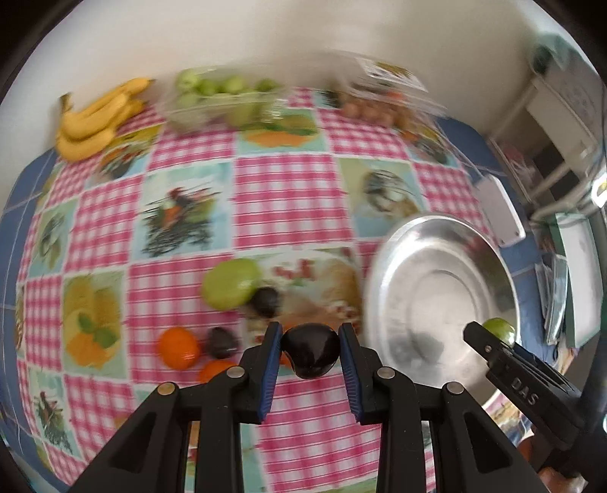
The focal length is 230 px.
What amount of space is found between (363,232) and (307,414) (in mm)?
195

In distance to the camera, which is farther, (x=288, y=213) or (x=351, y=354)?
(x=288, y=213)

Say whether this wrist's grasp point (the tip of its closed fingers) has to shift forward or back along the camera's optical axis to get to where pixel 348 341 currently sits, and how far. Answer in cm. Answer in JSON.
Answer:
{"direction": "back", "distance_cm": 3.5}

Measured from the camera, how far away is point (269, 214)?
0.241 meters

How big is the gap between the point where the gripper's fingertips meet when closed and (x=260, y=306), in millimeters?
73

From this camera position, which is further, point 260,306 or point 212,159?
point 212,159

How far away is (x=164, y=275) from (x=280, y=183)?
163mm

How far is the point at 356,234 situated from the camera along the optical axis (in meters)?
0.248

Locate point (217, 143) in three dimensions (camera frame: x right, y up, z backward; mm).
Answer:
(-120, 163, -261)

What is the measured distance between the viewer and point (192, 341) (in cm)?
16.8

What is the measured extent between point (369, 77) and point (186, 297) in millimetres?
370

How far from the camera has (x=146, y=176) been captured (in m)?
0.233

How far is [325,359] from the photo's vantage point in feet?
0.341

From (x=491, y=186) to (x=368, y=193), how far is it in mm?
235

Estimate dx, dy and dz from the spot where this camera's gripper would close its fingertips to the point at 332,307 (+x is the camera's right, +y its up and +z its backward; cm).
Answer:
(2.4, -0.4, -8.8)

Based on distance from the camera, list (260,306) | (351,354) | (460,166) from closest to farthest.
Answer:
(351,354) < (260,306) < (460,166)

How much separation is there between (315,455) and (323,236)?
0.727ft

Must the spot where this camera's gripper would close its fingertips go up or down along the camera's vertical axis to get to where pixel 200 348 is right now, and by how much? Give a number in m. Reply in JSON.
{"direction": "down", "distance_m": 0.035}

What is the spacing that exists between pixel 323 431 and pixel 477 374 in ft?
0.651

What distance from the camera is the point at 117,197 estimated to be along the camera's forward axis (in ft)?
0.718

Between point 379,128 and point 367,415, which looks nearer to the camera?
point 367,415

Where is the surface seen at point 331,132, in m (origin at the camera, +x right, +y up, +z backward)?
(0.034, 0.195, -0.297)

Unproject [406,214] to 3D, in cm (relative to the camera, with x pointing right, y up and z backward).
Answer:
(12.4, 6.7, -26.9)

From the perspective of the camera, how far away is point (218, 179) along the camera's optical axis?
246 mm

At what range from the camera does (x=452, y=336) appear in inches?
8.88

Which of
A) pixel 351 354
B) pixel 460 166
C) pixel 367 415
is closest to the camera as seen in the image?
pixel 367 415

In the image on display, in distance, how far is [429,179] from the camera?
0.297 meters
